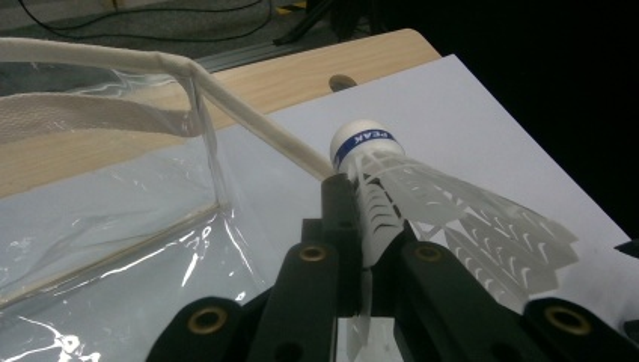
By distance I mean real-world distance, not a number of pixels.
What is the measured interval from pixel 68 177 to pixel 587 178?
873 millimetres

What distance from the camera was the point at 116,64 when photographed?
142mm

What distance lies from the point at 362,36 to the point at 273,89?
125.9cm

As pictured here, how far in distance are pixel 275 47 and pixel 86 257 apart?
1.310 metres

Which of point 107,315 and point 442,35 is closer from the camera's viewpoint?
point 107,315

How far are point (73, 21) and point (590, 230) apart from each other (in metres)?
1.619

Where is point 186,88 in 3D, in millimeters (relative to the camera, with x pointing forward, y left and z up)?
(161, 66, 46)

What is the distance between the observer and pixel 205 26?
4.477ft

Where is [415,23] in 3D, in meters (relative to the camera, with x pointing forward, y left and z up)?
(1.233, -0.361, 0.597)

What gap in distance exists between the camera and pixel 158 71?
0.475ft

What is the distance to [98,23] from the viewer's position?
3.983 ft

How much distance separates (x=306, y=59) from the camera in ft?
1.691

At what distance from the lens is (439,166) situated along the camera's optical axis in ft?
1.516

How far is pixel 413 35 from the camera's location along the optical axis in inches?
24.96

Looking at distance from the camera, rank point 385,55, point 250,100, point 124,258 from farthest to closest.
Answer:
point 385,55, point 250,100, point 124,258

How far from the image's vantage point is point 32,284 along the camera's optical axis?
268mm

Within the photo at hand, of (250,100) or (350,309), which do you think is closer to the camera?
(350,309)
